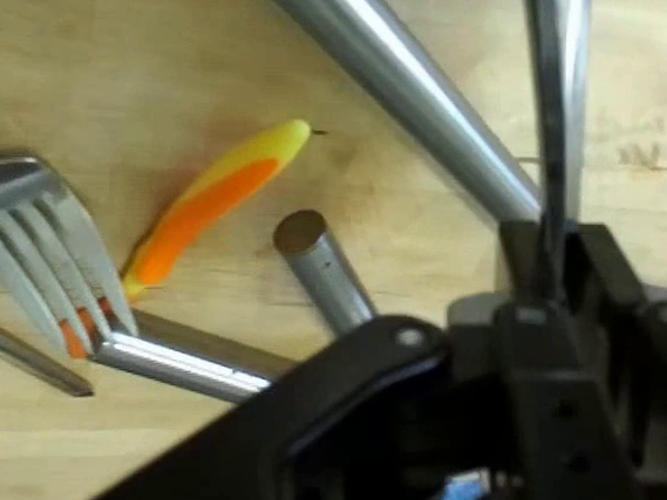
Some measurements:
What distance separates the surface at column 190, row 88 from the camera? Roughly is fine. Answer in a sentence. The scene depth at the surface at column 190, row 88 is 26 cm.
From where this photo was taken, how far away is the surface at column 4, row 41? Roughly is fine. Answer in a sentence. In camera coordinates, the surface at column 4, row 41 has a depth of 24 cm.
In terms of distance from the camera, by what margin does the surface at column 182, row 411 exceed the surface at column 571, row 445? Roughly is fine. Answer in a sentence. Taking the surface at column 571, row 445 as the reference, the surface at column 182, row 411 is farther away by 31 cm.
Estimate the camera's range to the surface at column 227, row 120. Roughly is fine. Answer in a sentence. The depth of the surface at column 227, row 120 is 27 cm.
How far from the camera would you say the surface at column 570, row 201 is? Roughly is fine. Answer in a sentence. The camera sees the surface at column 570, row 201 at a depth of 16 cm.
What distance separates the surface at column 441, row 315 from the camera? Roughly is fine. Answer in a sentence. The scene depth at the surface at column 441, row 315 is 37 cm.
